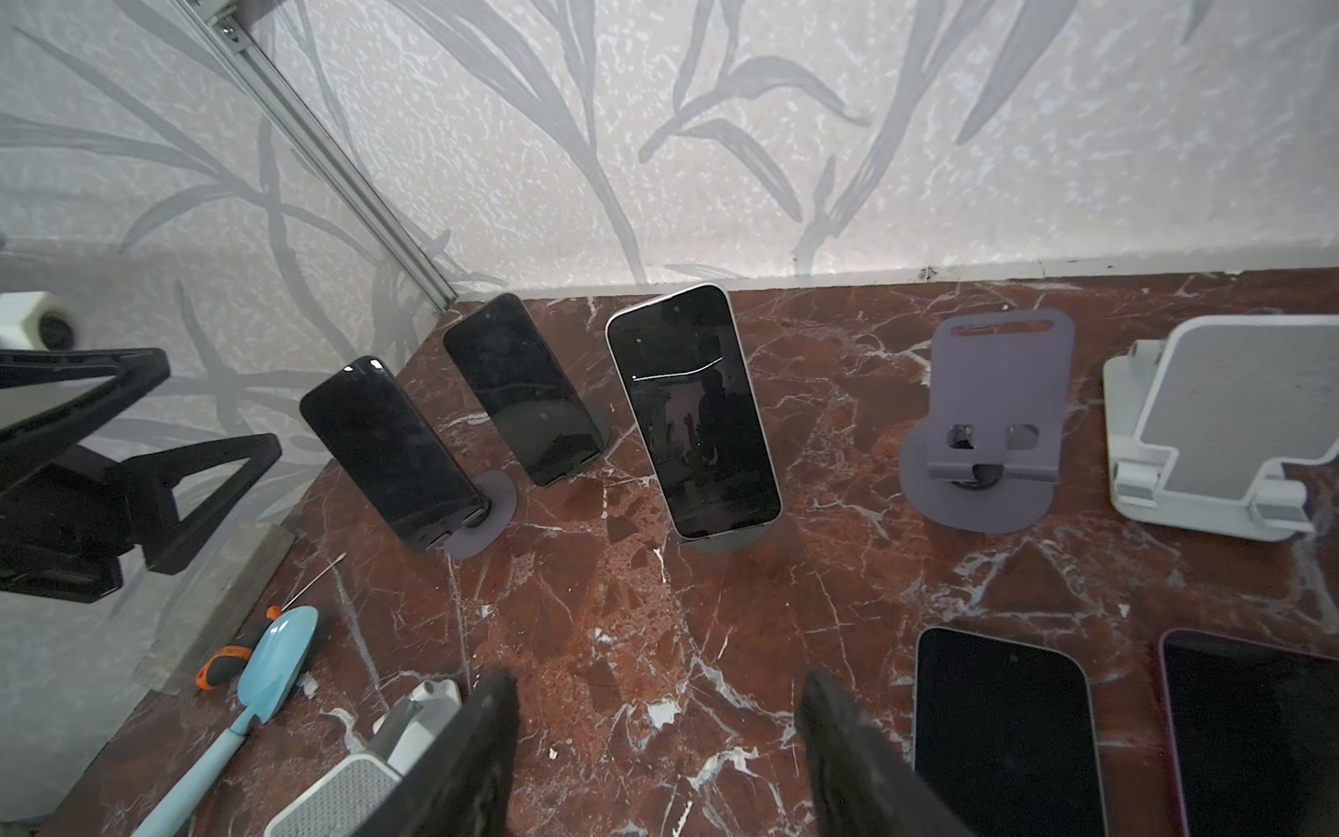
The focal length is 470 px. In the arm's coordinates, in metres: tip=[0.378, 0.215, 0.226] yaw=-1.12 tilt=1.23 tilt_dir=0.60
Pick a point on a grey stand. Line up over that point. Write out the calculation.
Grey stand: at (467, 542)
Going straight down, the gripper lands at: (808, 803)
Error right in the image ~ -0.267 m
Error up in the image ~ 0.192 m
Image right, in the arm's axes = (cos(yaw), sin(yaw)) = (cos(-1.12), sin(-1.12)) = (0.436, -0.900)
Image up, in the arm's axes = (-sin(yaw), cos(yaw)) = (0.900, 0.436)
Move = error right * image right + error up * image up = -0.267 * (0.436, -0.900) + 0.192 * (0.900, 0.436) = (0.056, 0.324) m
New position = tip + move = (0.378, 0.215) + (0.056, 0.324) = (0.434, 0.539) m
Distance to move = sqrt(0.056**2 + 0.324**2) = 0.329 m
Lined up before moving (within 0.02 m)? 0.329 >= 0.02, so no
